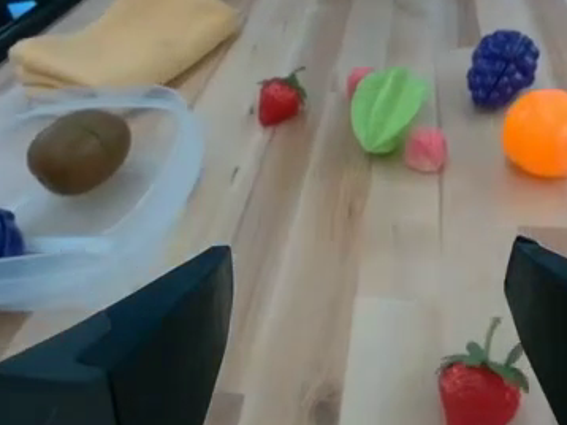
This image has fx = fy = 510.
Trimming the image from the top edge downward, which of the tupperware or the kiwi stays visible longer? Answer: the tupperware
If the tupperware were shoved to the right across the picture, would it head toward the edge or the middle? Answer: the middle
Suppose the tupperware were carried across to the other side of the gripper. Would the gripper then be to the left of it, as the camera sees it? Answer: yes
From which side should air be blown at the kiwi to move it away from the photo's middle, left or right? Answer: right
